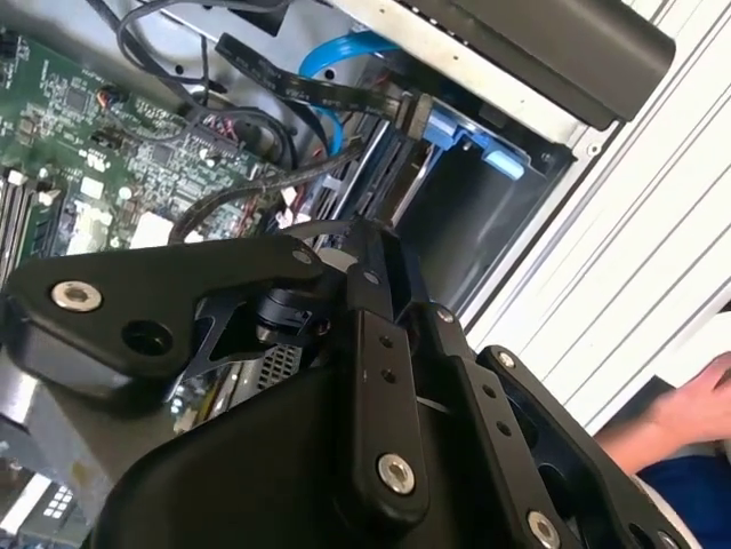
Would you say the point at (548, 422) or the point at (521, 351) is farther from the camera? The point at (521, 351)
Determine whether the point at (536, 25) is positioned farther from the camera than the point at (298, 152). Reply YES or NO. NO
Between the point at (257, 40) and the point at (568, 78), which is nearer the lens? The point at (568, 78)
Compute the depth of the point at (535, 128) in camera coordinates. 162 mm
